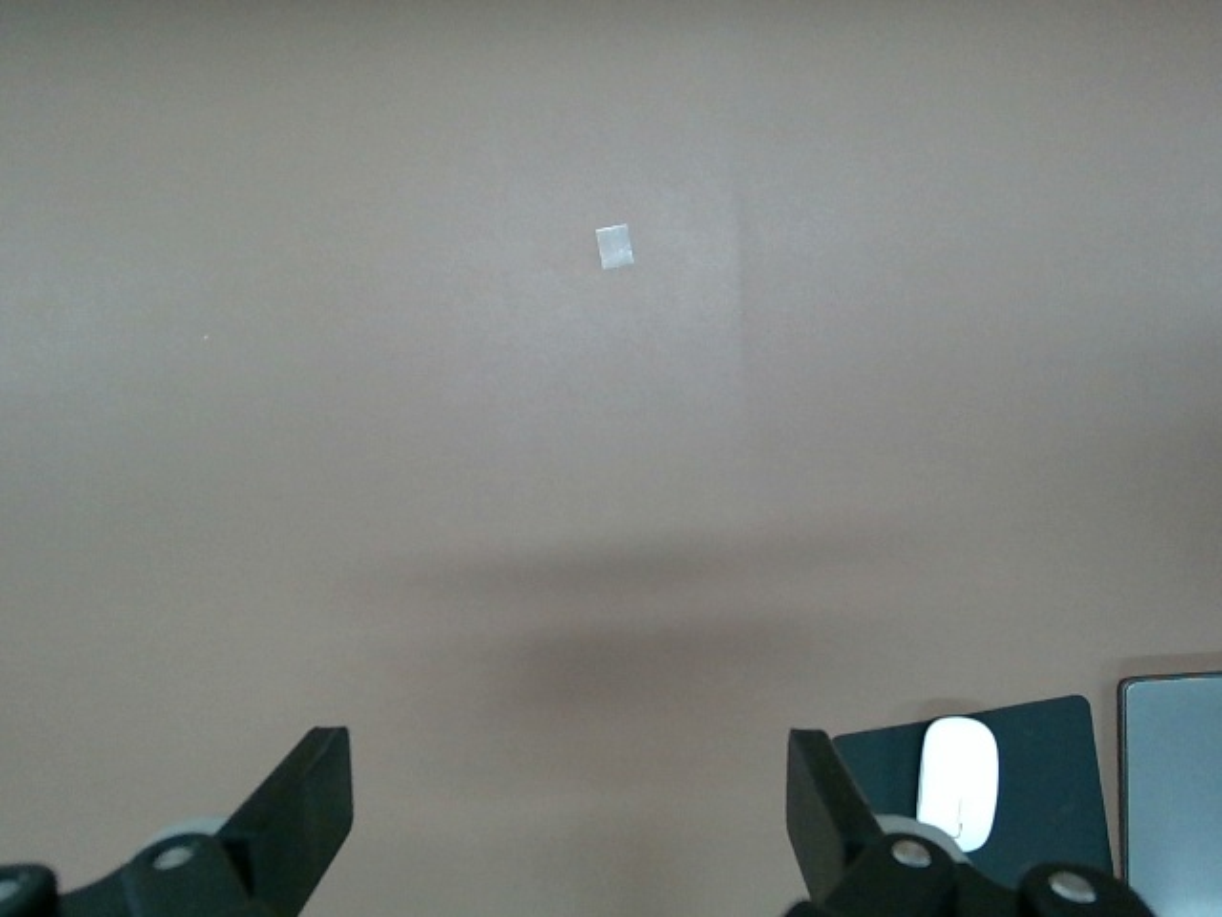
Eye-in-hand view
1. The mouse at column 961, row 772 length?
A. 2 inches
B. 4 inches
B
